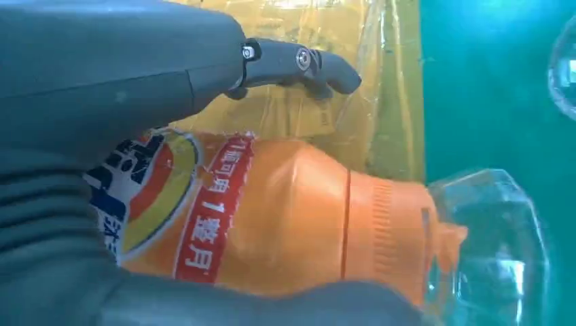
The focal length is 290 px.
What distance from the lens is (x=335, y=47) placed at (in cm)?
16.9

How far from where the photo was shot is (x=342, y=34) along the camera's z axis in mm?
172

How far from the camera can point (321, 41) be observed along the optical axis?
173mm

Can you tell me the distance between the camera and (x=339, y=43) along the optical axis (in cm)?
17.0

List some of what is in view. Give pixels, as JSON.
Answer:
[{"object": "half-hidden bottle", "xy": [272, 217]}]
